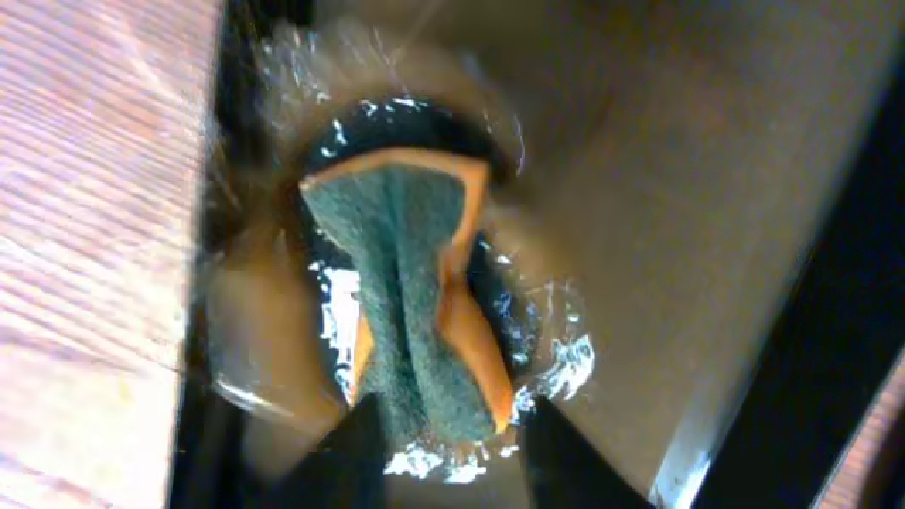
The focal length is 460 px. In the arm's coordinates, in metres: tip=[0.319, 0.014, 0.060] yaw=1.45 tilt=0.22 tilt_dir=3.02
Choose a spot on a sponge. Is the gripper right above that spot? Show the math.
Sponge: at (403, 269)
Going straight down, the gripper lands at: (452, 305)
Error right in the image ≈ -0.013 m
Error up in the image ≈ 0.024 m
Image right, in the arm's axes = (cos(yaw), sin(yaw)) = (cos(1.45), sin(1.45)) = (0.121, 0.993)
Image up, in the arm's axes = (-sin(yaw), cos(yaw)) = (-0.993, 0.121)
Move = error right × image right + error up × image up = -0.013 × (0.121, 0.993) + 0.024 × (-0.993, 0.121) = (-0.025, -0.010) m
New position = tip + move = (0.319, 0.014) + (-0.025, -0.010) = (0.294, 0.004) m
Distance to move = √((-0.025)² + (-0.010)²) = 0.027 m
Lined up (within 0.02 m)? 0.027 ≥ 0.02, so no
